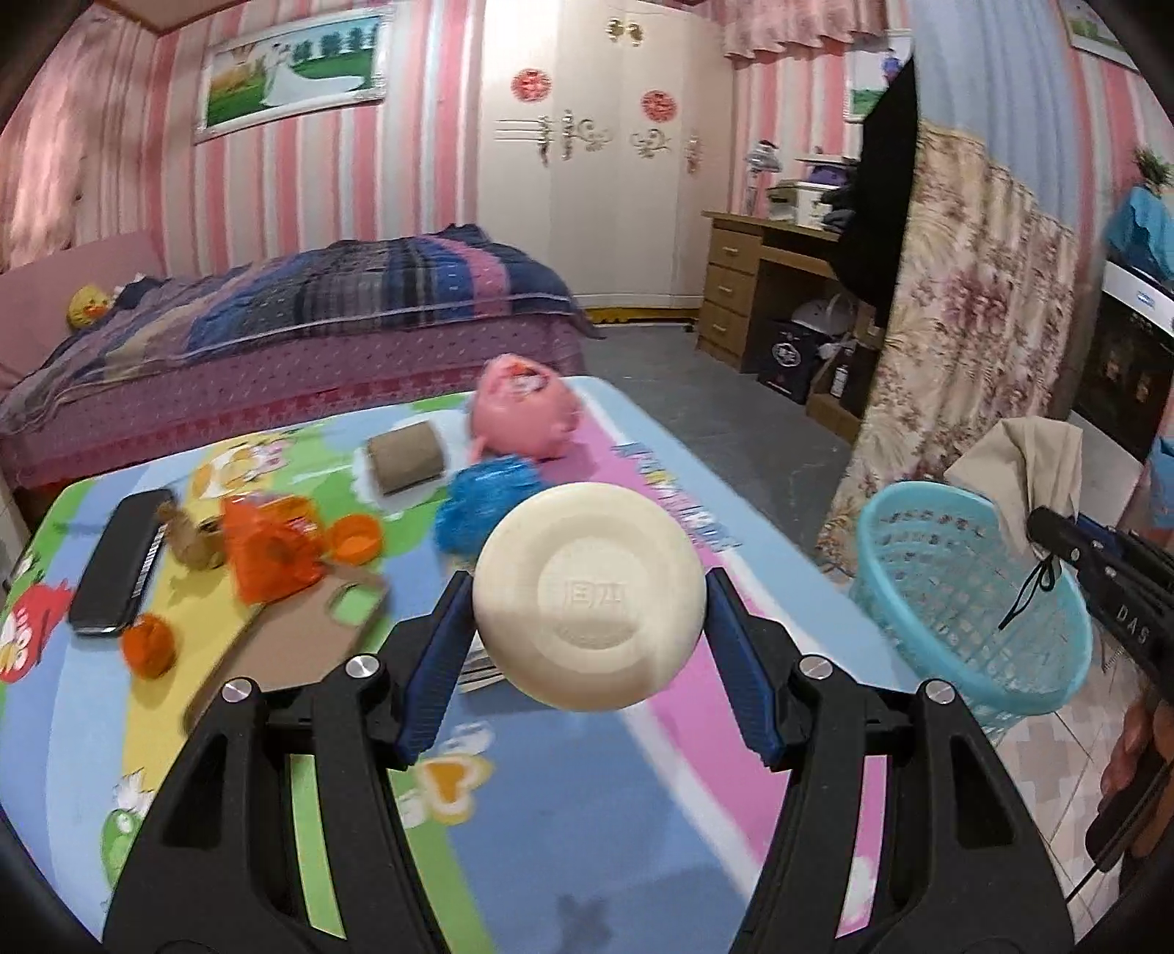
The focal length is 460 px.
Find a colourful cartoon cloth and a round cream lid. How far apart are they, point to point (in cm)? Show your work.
Colourful cartoon cloth: pixel (609, 833), depth ≈ 14.0 cm
Round cream lid: pixel (588, 584), depth ≈ 10.5 cm
Offset across the image ≈ 12.2 cm
Depth offset = 14.0 - 10.5 = 3.5 cm
Straight-line distance = sqrt(offset across the image^2 + depth offset^2) = sqrt(12.2^2 + 3.5^2) = 12.7 cm
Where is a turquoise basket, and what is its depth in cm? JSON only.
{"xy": [939, 581], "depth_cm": 35.6}
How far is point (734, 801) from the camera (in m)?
0.15
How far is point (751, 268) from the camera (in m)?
1.80
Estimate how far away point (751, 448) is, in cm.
143.1
